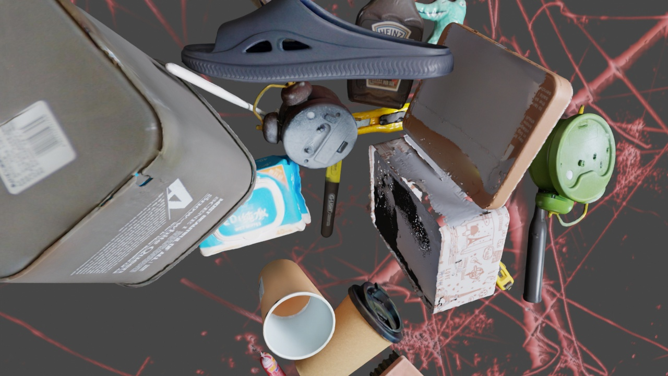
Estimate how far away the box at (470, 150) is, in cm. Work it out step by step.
Opposite edges: (531, 60), (430, 311)
Real span ~ 28.8 cm
Span in the image = sqrt((531 - 430)**2 + (311 - 60)**2) = 271 px
Focal length ~ 480 px
Distance from the camera = focal length * real span / span in the image = 480 * 28.8 / 271 = 51.0 cm
